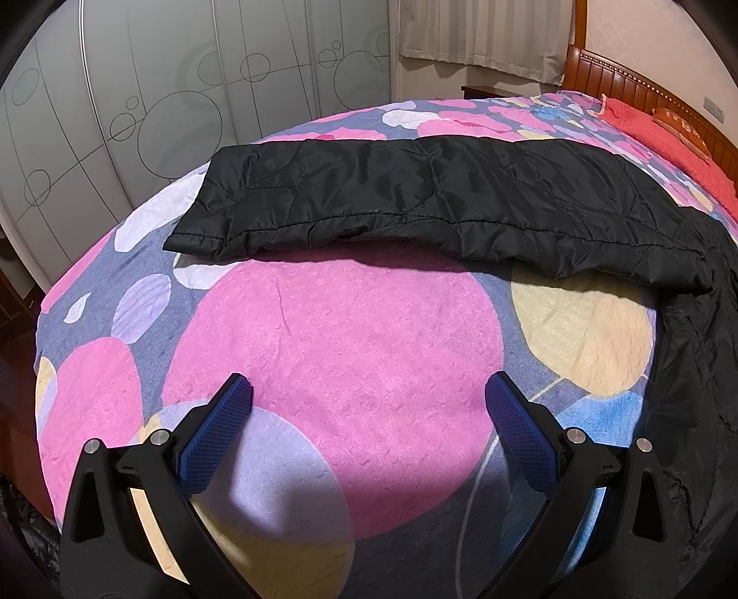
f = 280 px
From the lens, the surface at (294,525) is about 2.5 inches away.
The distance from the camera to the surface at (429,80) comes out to 64.8 inches.
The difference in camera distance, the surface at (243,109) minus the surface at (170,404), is 44.8 inches.
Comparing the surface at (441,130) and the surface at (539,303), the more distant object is the surface at (441,130).
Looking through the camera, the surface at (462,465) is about 3.0 inches away.
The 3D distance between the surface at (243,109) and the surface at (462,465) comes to 69.3 inches.
